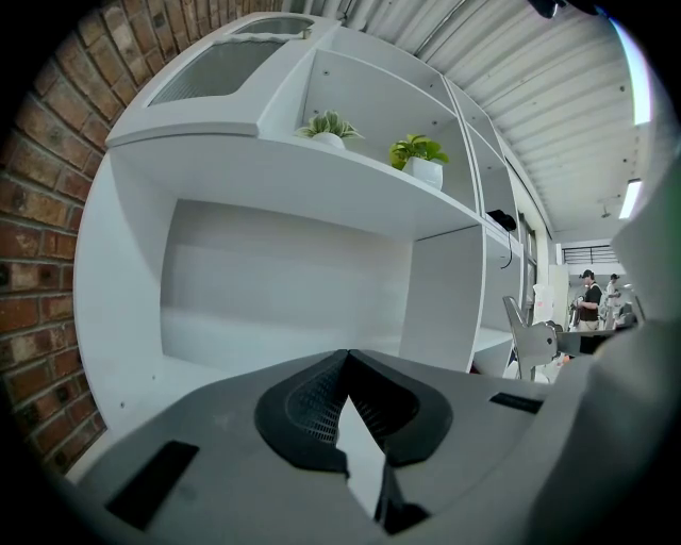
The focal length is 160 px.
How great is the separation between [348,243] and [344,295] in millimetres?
170

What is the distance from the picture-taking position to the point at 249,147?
0.155 meters

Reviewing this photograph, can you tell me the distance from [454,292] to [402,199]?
22.6 cm

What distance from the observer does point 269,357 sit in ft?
1.421

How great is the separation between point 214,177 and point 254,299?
32.8cm

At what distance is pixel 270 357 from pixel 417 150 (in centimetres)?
63.6

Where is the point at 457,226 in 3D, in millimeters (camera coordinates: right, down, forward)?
(242, -99, 296)

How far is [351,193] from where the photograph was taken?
10.06 inches

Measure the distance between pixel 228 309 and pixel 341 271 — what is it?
35.9 centimetres

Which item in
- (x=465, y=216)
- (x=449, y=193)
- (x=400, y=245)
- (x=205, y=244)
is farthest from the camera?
(x=400, y=245)

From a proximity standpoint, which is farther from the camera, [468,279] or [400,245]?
[400,245]

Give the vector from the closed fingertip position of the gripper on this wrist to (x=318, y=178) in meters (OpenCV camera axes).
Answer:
(-0.046, -0.196, 0.112)

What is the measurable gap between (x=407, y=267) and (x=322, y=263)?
32.2 centimetres

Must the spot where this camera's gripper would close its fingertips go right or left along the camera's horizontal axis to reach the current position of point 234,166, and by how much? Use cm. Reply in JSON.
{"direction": "left", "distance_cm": 17.5}

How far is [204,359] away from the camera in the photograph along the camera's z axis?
1.201 ft

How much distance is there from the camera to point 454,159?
0.972ft

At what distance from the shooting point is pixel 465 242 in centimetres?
29.5

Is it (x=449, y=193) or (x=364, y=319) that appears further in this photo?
(x=364, y=319)

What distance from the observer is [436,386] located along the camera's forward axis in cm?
5.7

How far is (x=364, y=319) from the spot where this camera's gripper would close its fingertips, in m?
0.441

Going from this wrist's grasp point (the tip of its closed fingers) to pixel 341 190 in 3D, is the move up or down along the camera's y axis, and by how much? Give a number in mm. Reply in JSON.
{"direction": "up", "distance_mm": 190}

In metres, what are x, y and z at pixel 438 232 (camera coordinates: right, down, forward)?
(0.232, -0.097, 0.355)

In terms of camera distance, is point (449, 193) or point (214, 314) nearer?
point (449, 193)

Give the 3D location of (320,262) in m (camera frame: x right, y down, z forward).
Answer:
(-0.071, -0.030, 0.491)

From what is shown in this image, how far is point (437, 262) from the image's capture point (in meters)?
0.366

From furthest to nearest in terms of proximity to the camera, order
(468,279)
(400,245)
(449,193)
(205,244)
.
1. (400,245)
2. (205,244)
3. (449,193)
4. (468,279)

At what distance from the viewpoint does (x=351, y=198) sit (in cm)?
27.4
